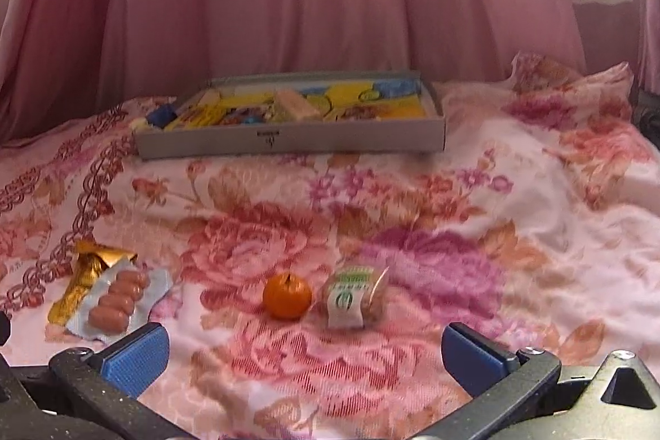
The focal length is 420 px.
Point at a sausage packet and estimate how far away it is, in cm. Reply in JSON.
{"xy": [355, 290], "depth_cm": 29.7}
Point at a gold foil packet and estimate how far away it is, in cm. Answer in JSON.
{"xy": [95, 257], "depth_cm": 34.7}
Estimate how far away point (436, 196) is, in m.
0.394
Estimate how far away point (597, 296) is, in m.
0.274
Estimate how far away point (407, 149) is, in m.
0.421
